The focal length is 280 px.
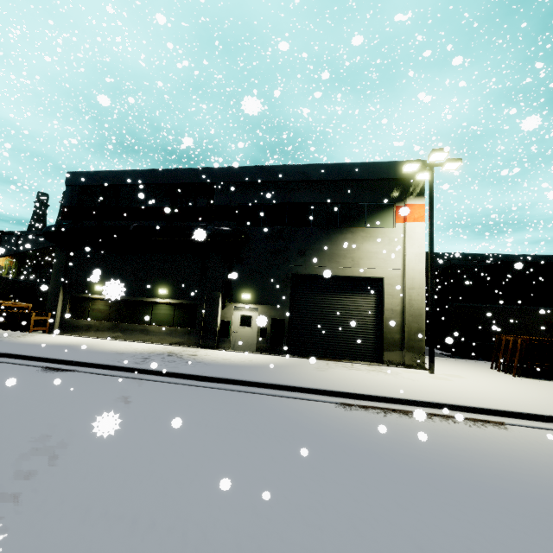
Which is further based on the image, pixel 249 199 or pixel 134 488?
pixel 249 199

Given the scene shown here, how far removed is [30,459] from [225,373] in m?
5.78

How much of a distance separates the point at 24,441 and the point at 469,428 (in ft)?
31.2

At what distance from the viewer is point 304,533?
324cm

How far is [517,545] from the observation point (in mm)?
3289

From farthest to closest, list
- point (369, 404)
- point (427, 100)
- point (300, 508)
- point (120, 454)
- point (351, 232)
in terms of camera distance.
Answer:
point (351, 232), point (369, 404), point (427, 100), point (120, 454), point (300, 508)

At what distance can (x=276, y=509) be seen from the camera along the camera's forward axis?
3.61m

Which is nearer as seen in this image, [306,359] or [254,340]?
[306,359]

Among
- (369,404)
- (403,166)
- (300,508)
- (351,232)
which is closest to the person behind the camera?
(300,508)

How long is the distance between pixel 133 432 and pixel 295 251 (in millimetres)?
11954

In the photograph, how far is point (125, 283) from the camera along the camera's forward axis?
1752 centimetres

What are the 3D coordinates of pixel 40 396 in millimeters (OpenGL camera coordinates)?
(-6116, -3097, -7156)

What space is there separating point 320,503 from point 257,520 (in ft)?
2.97

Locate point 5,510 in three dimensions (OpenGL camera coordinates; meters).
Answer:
(-3.24, -2.80, -3.31)

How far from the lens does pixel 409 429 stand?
657 cm

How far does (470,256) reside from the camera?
34.2 meters

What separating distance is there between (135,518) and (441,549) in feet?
11.7

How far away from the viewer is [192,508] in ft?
11.6

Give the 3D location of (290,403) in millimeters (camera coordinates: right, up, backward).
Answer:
(406, -3607, -7879)

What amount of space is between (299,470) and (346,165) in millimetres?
15102

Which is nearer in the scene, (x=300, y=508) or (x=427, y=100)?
(x=300, y=508)

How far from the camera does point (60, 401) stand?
271 inches

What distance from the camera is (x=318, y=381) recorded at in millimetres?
9492
